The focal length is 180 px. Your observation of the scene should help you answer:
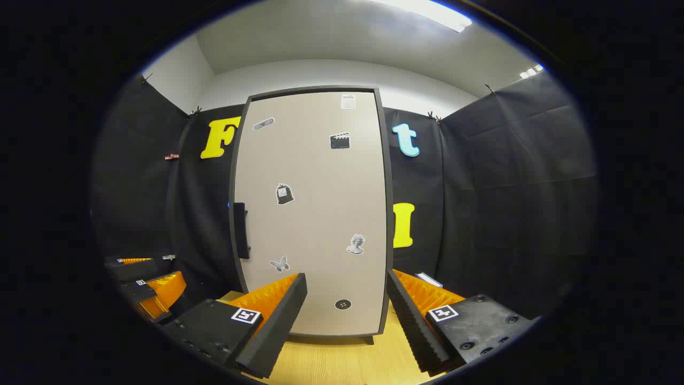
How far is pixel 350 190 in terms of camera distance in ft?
1.114

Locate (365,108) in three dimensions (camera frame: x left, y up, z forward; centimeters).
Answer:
(-5.4, 23.7, 35.6)

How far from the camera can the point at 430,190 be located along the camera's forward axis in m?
0.919

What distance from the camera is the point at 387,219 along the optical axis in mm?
334

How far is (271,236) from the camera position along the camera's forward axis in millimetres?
335

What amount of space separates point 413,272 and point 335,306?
80.8 cm

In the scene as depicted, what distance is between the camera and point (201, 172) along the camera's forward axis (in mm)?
717

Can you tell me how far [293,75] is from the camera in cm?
103.2

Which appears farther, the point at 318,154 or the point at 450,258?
the point at 450,258

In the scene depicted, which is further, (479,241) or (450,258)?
(450,258)

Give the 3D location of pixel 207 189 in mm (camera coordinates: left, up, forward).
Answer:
(750, 46, 730)

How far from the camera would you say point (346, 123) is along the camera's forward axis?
1.154 feet

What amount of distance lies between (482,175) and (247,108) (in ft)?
3.344

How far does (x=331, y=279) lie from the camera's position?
0.329 m

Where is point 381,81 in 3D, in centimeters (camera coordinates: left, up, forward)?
(-37.2, 124.5, 126.6)

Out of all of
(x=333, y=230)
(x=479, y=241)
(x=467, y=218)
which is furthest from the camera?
(x=467, y=218)

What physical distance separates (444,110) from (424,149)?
1.015m

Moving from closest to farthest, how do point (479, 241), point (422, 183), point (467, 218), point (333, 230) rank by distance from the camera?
point (333, 230)
point (479, 241)
point (467, 218)
point (422, 183)

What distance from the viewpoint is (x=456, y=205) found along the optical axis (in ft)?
2.759

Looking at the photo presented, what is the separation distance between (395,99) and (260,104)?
4.329ft

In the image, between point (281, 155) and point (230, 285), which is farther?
point (230, 285)

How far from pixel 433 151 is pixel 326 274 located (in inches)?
38.48

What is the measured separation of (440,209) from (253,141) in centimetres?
101.0
